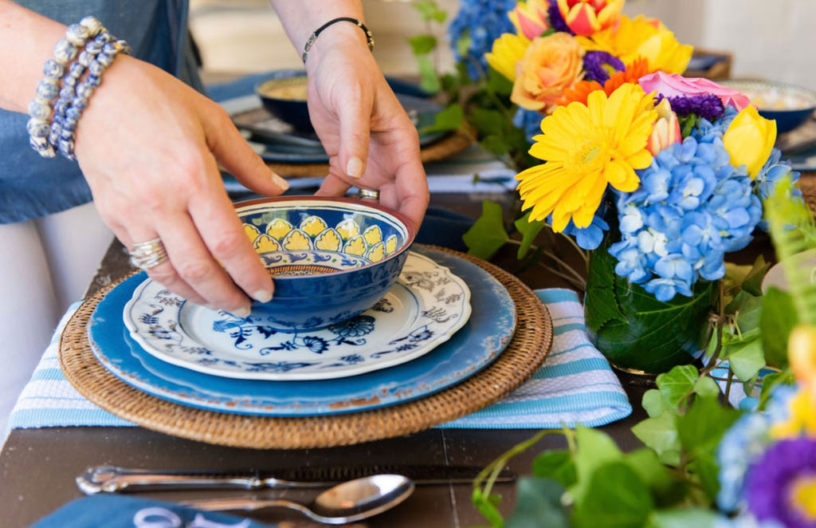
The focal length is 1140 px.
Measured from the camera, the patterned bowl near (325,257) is 83 cm away.
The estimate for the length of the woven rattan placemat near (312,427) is 27 cm.
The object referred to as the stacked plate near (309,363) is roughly 26 cm long.
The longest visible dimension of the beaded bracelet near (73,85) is 9 cm.
